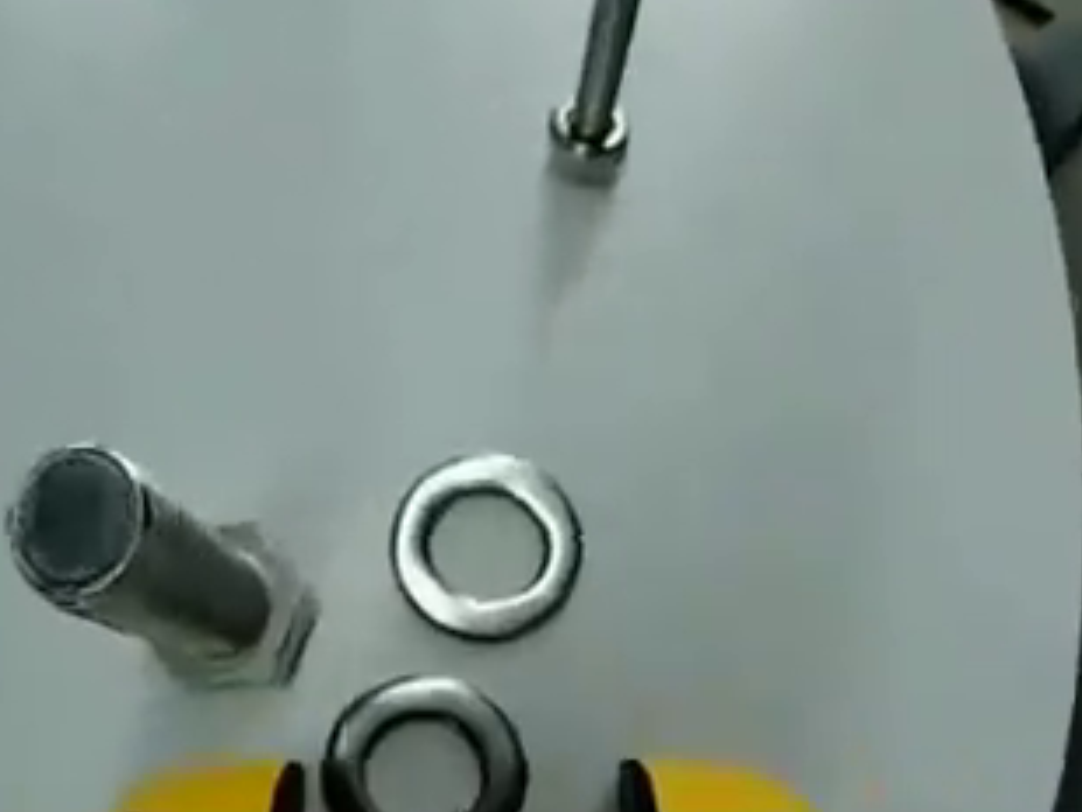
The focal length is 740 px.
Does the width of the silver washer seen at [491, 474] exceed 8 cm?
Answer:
no
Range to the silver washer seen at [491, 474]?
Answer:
14.7 cm
